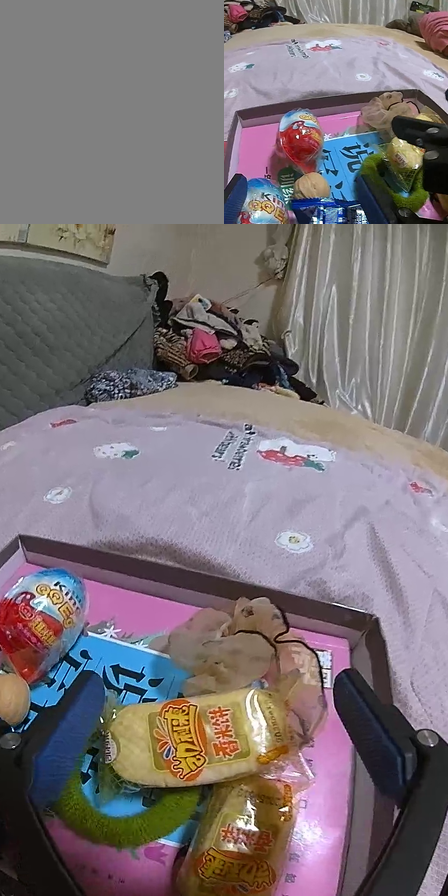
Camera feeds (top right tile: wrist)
The estimated distance from the walnut at pixel (310, 186) to the shallow pink box at pixel (232, 134) is 12 cm.
The camera sees the shallow pink box at pixel (232, 134) at a depth of 18 cm.
The scene depth at pixel (434, 23) is 68 cm.
In camera coordinates, the walnut at pixel (310, 186) has a depth of 14 cm.
Comparing pixel (432, 38) and pixel (327, 62), the smaller distance from the camera belongs to pixel (327, 62).
